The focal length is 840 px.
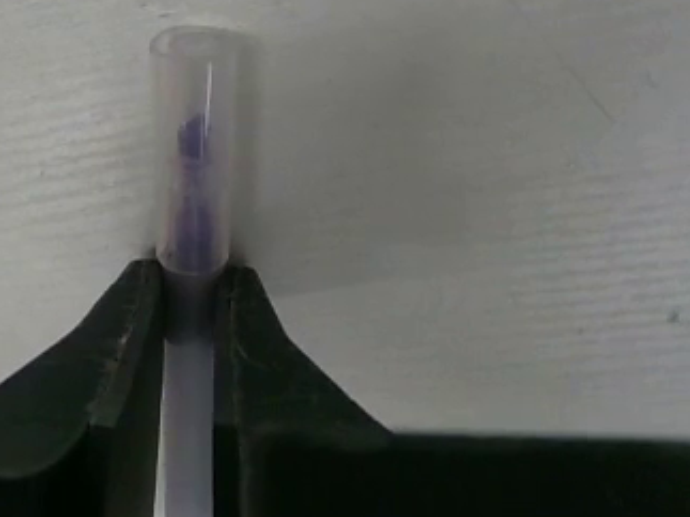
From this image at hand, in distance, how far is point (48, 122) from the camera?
0.424ft

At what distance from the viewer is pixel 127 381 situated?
9.3cm

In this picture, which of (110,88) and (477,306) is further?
(477,306)

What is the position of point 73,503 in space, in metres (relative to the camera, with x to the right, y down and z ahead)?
(-0.021, 0.019, 0.064)

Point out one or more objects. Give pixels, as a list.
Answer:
- clear pen (197, 142)

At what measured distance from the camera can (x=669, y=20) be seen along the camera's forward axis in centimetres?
12.4

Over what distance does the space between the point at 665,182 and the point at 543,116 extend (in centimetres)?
2.3

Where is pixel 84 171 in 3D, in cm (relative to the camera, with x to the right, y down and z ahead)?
(-4.3, -1.4, 13.5)

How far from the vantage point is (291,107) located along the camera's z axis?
12.9 cm

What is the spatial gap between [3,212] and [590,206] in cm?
9.9

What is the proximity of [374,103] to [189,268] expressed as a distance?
0.140 ft

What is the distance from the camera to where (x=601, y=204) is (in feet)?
0.465

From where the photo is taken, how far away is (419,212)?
14.1 cm

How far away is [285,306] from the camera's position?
15.3cm

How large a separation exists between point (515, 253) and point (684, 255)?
2.7 cm

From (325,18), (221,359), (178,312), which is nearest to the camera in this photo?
(221,359)

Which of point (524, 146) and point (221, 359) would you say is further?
point (524, 146)

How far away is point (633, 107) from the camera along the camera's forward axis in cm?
13.2
